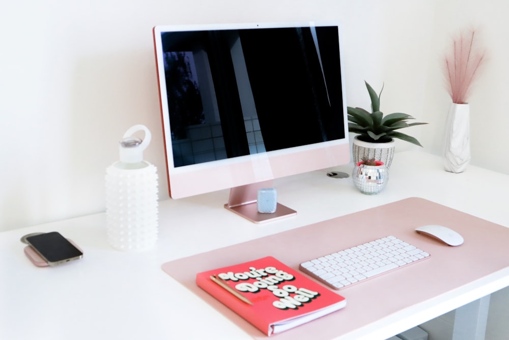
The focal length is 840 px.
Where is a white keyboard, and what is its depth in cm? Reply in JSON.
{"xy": [362, 261], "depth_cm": 178.0}
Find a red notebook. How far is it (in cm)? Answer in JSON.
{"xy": [270, 294], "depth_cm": 161.0}
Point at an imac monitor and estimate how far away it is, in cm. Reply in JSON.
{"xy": [249, 106], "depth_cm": 199.5}
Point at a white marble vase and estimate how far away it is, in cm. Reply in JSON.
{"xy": [457, 138], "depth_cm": 237.8}
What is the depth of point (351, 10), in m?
2.399
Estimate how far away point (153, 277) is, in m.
1.723
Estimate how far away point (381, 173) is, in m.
2.176
